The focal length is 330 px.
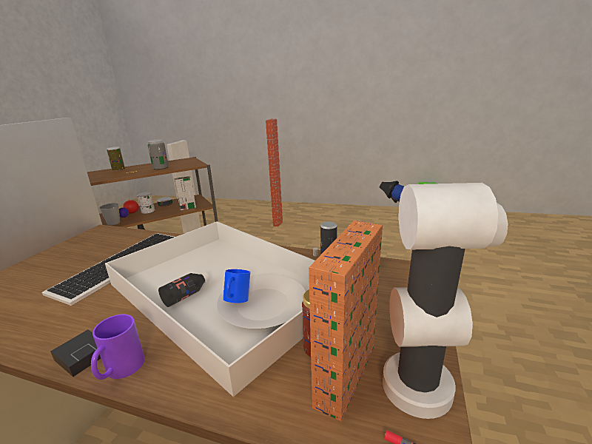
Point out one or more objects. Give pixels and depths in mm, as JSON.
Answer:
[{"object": "box", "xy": [75, 353], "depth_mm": 701}, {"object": "bottle", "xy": [182, 288], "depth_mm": 880}, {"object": "mug", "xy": [118, 348], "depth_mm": 645}]

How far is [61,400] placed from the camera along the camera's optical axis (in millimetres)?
1354

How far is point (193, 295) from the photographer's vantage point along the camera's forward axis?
0.924m

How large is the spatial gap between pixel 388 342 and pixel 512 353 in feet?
4.978

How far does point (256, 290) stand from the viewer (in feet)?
3.048

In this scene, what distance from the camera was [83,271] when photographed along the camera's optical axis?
3.450ft

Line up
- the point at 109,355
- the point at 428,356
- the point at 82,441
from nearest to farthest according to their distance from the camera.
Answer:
the point at 428,356 → the point at 109,355 → the point at 82,441

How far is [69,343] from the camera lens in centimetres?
72.9

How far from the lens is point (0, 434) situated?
1145 mm

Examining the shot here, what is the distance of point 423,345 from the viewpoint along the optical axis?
0.538 meters

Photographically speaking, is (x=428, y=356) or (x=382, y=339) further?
(x=382, y=339)

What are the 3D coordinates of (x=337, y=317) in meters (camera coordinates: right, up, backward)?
(0.061, -0.142, -0.486)

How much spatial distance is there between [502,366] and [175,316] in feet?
5.685

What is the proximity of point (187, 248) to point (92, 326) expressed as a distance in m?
0.403

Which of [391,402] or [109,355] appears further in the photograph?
[109,355]

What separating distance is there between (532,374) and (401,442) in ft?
5.267

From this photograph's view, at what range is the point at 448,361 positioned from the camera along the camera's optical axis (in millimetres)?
680

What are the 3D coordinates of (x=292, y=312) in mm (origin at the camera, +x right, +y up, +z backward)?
(-8, -227, -815)
